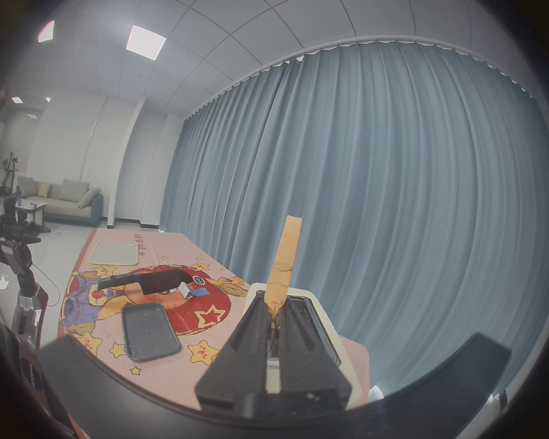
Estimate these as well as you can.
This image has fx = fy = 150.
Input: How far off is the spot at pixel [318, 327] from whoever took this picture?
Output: Roughly 17.5 centimeters.
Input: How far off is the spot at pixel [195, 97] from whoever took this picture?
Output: Roughly 217.0 centimeters.
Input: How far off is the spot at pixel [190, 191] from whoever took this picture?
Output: Roughly 211.6 centimeters.
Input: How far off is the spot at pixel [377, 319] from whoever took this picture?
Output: Roughly 64.2 centimeters.
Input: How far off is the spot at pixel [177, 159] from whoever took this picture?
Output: Roughly 280.3 centimeters.
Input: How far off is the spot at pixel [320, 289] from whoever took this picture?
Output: Roughly 84.5 centimeters.
